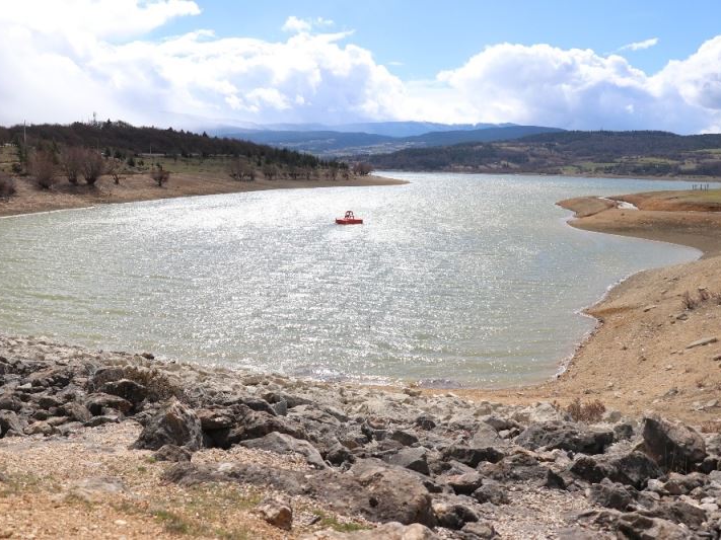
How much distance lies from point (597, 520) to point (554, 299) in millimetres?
22097

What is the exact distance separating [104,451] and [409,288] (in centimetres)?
2223

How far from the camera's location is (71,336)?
22.5 meters

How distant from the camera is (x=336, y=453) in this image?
9.61 metres

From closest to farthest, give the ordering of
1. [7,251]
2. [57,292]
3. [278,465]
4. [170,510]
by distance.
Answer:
[170,510] → [278,465] → [57,292] → [7,251]

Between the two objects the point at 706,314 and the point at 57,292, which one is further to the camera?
the point at 57,292

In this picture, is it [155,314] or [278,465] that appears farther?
[155,314]

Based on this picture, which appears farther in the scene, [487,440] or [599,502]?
[487,440]

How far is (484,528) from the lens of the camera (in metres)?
7.53

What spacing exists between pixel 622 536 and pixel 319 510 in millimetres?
3411

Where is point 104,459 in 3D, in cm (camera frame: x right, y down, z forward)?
(-347, 258, 911)

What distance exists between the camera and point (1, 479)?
7.84 m

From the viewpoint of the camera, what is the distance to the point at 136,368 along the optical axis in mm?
13888

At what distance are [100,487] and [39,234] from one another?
48.0 metres

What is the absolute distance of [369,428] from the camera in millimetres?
11578

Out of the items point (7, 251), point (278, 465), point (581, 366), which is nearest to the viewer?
point (278, 465)

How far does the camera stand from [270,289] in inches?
1200

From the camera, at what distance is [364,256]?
40.5m

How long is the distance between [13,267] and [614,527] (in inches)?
1376

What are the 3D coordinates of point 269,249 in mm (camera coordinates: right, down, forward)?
(-5954, -1322, 43446)

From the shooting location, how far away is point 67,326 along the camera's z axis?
23.8 meters

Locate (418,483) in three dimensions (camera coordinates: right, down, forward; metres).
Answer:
(0.69, 2.56, 7.93)

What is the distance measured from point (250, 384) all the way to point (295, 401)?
328cm
